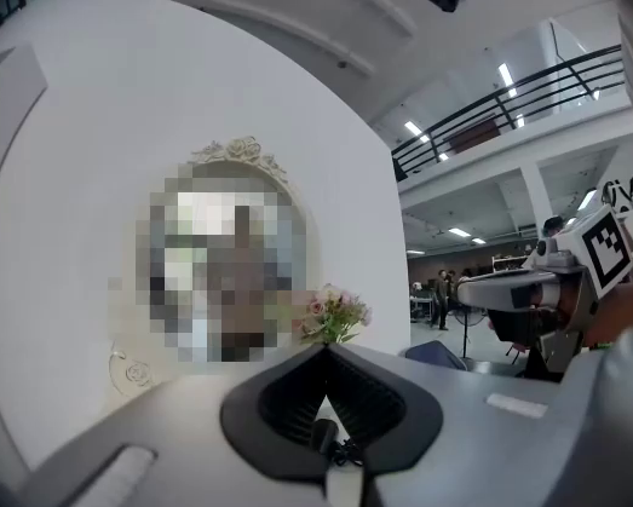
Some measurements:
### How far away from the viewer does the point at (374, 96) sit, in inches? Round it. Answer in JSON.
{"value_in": 132}

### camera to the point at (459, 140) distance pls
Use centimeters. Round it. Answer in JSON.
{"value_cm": 215}

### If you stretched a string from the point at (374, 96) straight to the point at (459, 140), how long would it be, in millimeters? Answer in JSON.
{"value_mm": 2395}

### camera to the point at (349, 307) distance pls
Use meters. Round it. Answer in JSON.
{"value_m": 0.45}

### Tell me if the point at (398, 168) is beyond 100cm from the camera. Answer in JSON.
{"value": true}

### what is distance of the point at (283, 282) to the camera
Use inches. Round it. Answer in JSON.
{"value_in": 21}

